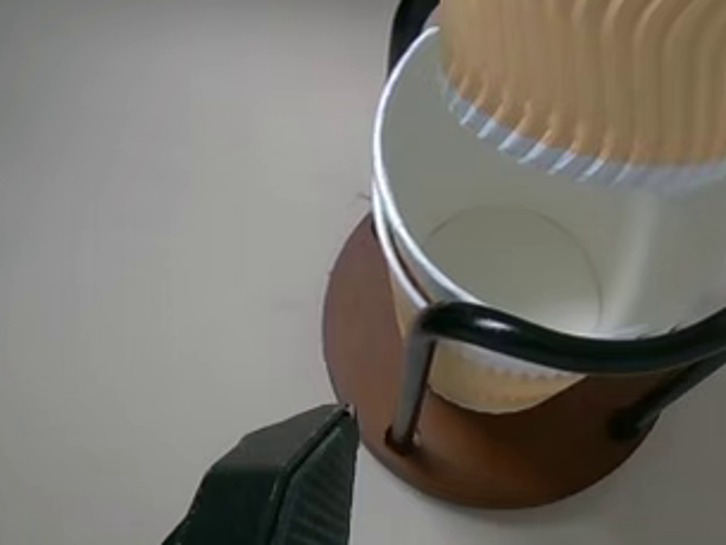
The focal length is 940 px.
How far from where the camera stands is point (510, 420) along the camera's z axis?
261 mm

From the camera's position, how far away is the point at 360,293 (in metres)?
0.272

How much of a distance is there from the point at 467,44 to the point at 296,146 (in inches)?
5.97

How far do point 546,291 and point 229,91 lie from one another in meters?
0.116

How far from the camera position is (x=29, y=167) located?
288 mm

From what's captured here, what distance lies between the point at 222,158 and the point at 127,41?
48 mm

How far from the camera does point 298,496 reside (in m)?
0.079

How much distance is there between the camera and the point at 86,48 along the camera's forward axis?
30.1 cm

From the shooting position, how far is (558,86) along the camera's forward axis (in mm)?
137

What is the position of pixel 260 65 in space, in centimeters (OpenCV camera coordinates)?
(-3.1, -6.4, 30.1)

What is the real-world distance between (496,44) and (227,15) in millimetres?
184

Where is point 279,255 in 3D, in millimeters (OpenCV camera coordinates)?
(-24, -5, 283)

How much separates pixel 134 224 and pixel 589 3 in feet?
0.622

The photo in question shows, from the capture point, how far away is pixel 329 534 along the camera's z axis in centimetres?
9.0

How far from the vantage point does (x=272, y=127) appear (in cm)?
29.5

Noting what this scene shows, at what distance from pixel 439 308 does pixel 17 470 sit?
148 millimetres

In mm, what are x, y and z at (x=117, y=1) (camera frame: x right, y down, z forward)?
(-75, -84, 307)

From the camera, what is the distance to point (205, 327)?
0.276 metres
